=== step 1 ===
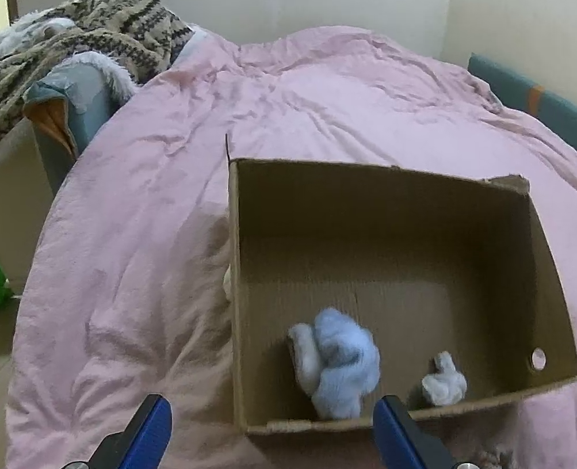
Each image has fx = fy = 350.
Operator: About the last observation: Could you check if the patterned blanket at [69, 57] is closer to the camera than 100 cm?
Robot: Yes.
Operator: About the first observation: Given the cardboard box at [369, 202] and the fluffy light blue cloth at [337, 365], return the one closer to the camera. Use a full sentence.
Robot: Weighing the cardboard box at [369, 202] against the fluffy light blue cloth at [337, 365] for camera distance, the nearer is the fluffy light blue cloth.
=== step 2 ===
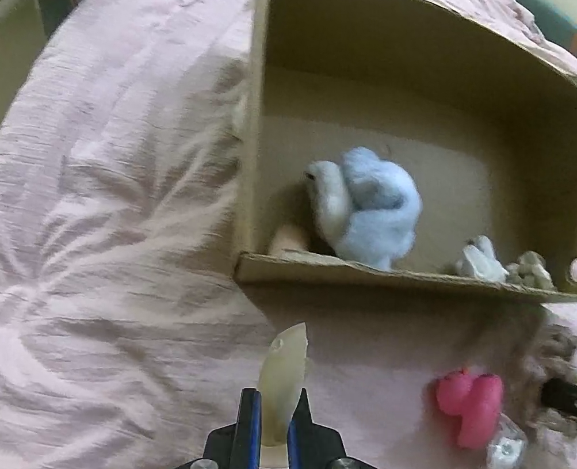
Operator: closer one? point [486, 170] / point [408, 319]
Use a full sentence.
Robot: Between point [408, 319] and point [486, 170], the nearer to the camera turns out to be point [408, 319].
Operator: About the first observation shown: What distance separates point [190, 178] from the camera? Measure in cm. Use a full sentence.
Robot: The depth of point [190, 178] is 49.9 cm.
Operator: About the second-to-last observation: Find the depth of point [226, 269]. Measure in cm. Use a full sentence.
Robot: Point [226, 269] appears at a camera distance of 36.3 cm.
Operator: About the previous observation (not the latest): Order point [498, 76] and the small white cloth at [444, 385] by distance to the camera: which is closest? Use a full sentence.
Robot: The nearer to the camera, of point [498, 76] and the small white cloth at [444, 385], is the small white cloth at [444, 385].
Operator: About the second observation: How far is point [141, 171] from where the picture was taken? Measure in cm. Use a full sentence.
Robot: Point [141, 171] is at a depth of 25.2 cm.
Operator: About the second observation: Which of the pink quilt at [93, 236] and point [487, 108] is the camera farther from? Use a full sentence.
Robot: Comparing point [487, 108] and the pink quilt at [93, 236], the more distant object is point [487, 108].
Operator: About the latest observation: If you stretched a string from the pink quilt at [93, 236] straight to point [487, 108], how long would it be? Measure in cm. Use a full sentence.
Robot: The 3D distance between the pink quilt at [93, 236] and point [487, 108] comes to 34.5 cm.
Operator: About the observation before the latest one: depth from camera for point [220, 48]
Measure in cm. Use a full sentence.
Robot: The range from the camera to point [220, 48] is 128.8 cm.
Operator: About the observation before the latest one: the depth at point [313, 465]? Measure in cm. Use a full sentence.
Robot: The estimated depth of point [313, 465] from the camera is 21.7 cm.
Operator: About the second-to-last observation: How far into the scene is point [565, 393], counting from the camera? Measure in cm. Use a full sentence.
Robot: The scene depth at point [565, 393] is 27.3 cm.
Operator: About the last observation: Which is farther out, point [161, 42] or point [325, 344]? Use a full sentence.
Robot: As for point [161, 42] and point [325, 344], the farther away is point [161, 42].
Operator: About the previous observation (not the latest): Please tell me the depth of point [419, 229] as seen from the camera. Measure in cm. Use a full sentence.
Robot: The z-distance from the camera to point [419, 229] is 34.6 cm.
